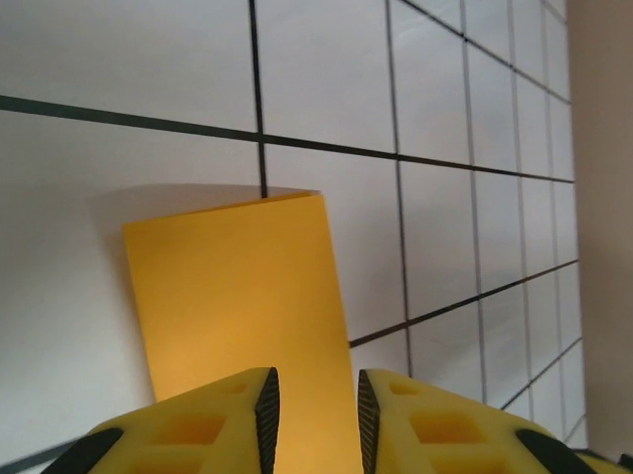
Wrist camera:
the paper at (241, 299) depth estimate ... 15.8 centimetres
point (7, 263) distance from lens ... 10.7 centimetres
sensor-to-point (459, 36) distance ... 30.1 centimetres
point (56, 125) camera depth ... 11.7 centimetres
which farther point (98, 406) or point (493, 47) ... Point (493, 47)
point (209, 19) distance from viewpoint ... 15.3 centimetres
